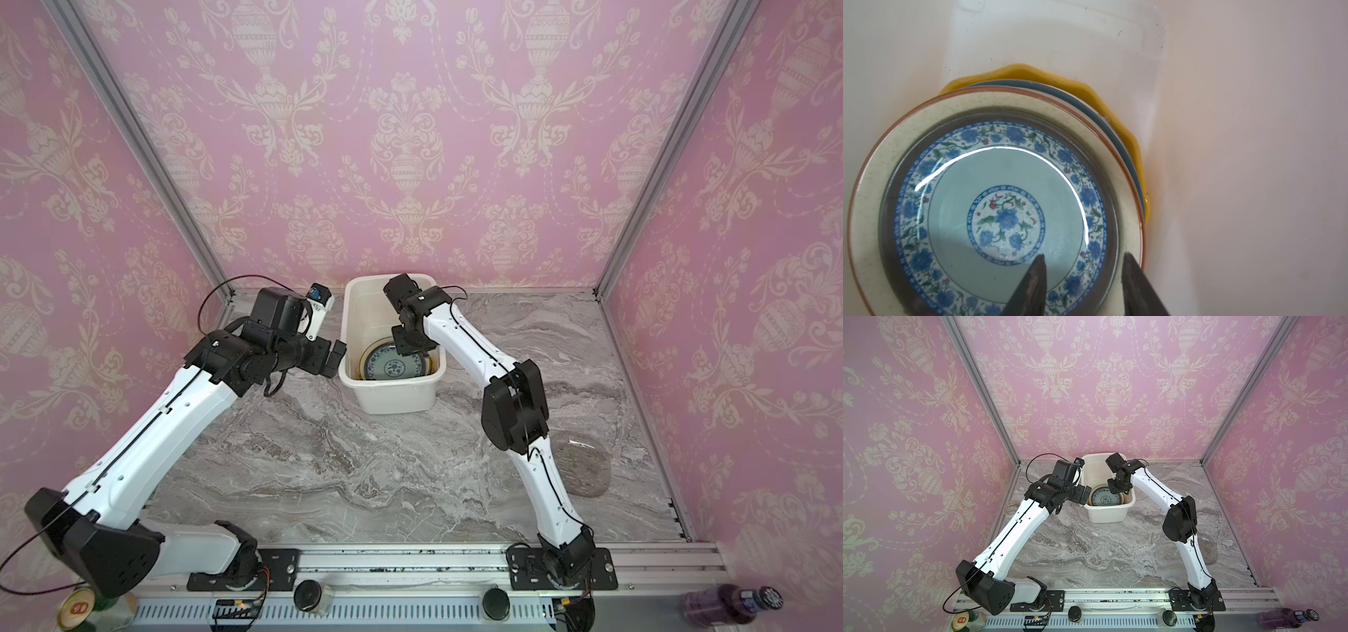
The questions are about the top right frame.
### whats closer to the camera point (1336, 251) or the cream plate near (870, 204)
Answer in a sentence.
In the depth comparison of point (1336, 251) and the cream plate near (870, 204), the closer one is the cream plate near (870, 204).

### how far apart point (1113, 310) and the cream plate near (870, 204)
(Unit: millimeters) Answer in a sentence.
Measured in 3D, the distance from point (1113, 310) to the cream plate near (870, 204) is 162 millimeters.

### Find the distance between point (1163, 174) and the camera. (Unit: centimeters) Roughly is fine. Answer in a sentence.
The range from the camera to point (1163, 174) is 21 centimeters.

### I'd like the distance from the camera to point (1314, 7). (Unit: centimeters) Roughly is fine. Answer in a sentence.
Point (1314, 7) appears at a camera distance of 19 centimeters.

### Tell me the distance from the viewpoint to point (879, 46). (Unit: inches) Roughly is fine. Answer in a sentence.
The estimated depth of point (879, 46) from the camera is 7 inches.

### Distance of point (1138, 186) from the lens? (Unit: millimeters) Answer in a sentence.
From the viewpoint of this photo, point (1138, 186) is 137 millimeters away.

